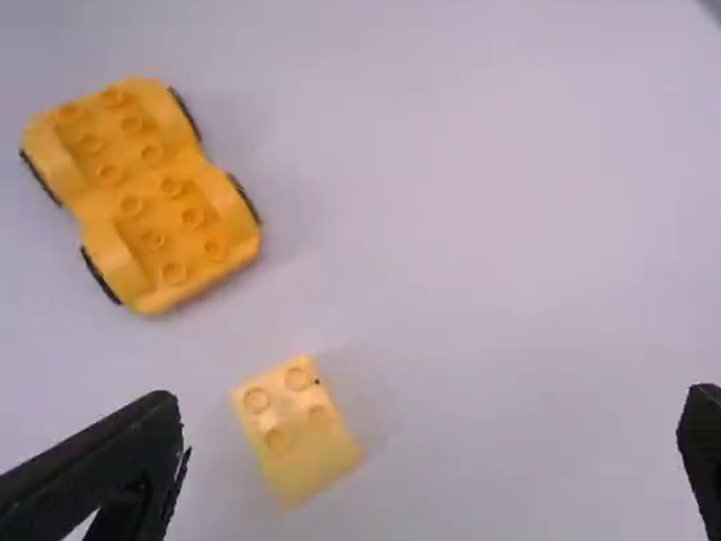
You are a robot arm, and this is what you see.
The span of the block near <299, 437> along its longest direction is five centimetres.
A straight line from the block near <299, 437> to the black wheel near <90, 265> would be ten centimetres long.
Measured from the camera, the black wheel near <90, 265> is nineteen centimetres away.
